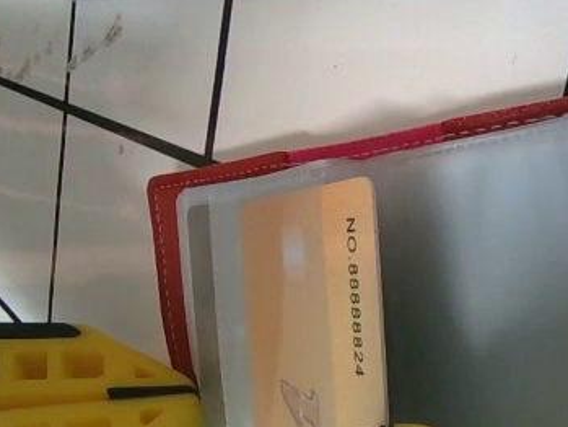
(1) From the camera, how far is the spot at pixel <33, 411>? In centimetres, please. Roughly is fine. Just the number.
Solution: 15
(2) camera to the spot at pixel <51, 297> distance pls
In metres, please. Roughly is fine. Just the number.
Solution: 0.27
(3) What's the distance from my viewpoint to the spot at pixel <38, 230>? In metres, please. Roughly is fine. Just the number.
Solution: 0.28
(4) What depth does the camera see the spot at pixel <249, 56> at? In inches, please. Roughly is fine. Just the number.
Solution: 6
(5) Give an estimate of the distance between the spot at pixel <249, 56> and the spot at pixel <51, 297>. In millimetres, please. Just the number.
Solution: 153
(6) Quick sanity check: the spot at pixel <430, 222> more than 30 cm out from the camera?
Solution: no
